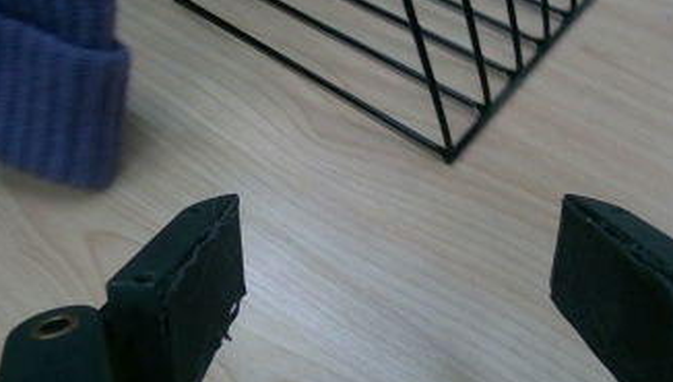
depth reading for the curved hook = Not in the image
depth of point (356, 366) = 15 cm
the hat distance from lens = 17 cm
point (585, 120) camera depth = 20 cm
